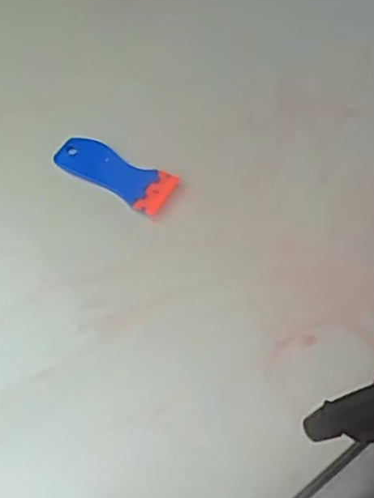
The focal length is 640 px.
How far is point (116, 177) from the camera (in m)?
0.487
